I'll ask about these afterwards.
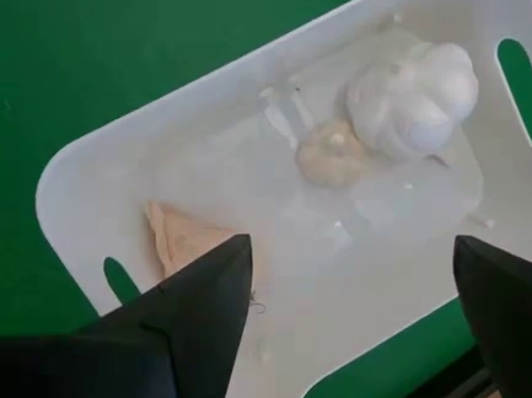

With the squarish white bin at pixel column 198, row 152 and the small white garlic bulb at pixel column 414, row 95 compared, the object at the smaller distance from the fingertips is the small white garlic bulb.
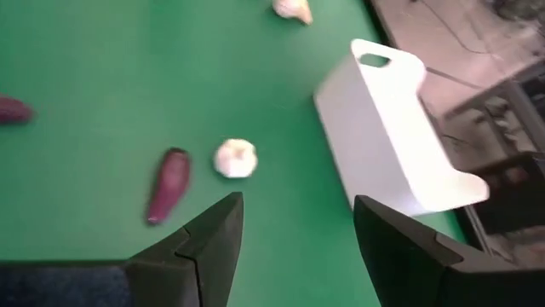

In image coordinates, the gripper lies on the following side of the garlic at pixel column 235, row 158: right.
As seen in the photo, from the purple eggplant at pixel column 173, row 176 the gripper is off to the right.
